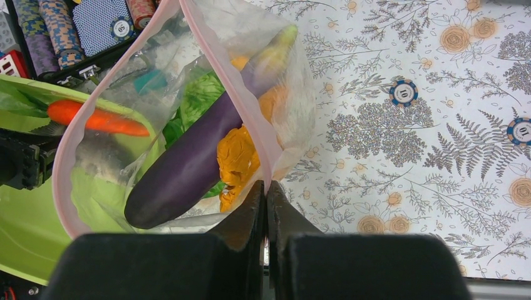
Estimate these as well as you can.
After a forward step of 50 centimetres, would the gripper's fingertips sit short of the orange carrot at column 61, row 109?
No.
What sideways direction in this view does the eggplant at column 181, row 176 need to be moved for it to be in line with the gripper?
right
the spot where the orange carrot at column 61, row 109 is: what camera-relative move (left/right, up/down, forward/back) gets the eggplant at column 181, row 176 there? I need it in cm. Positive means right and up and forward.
-26.4, 8.8, 22.5
